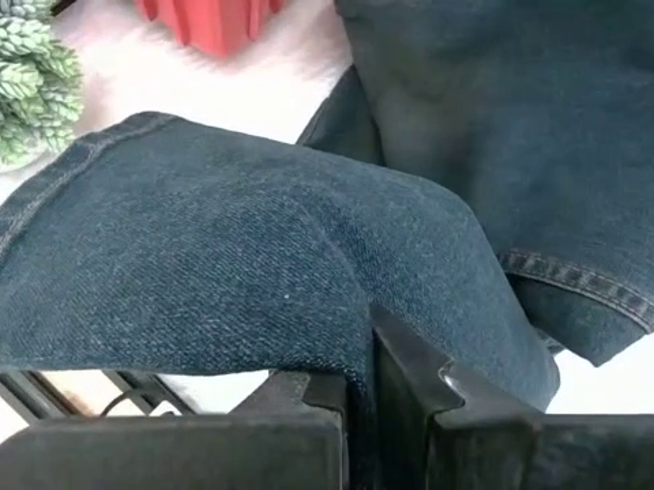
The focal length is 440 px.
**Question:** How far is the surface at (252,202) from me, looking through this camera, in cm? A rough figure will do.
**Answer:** 10 cm

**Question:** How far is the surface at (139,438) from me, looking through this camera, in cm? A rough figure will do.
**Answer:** 3 cm

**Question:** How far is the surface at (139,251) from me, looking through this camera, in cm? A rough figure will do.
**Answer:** 10 cm

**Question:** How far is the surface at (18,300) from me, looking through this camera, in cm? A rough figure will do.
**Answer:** 11 cm

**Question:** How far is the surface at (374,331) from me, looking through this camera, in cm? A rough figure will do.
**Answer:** 9 cm

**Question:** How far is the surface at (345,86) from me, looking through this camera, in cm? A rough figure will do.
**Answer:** 34 cm

